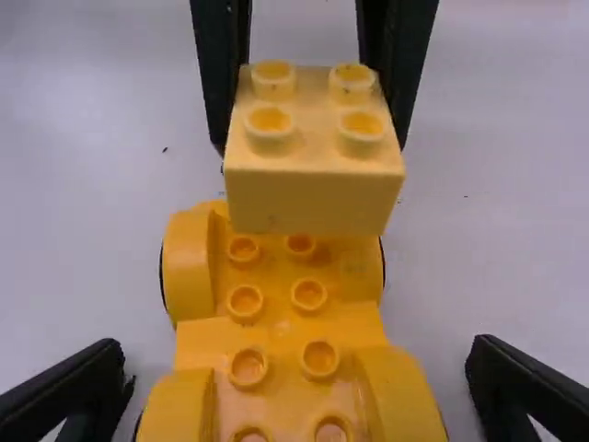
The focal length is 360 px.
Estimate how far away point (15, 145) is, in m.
0.17
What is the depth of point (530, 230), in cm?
13.5
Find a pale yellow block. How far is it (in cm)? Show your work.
Location: (314, 161)
Edges: (227, 148), (400, 153)
Apparent size = √((400 − 227)² + (153 − 148)²) = 173 px
Real size ≈ 3.2 cm
Distance from the camera = focal length × real size ÷ apparent size = 360 × 3.2 ÷ 173 = 6.7 cm
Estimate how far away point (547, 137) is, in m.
0.17
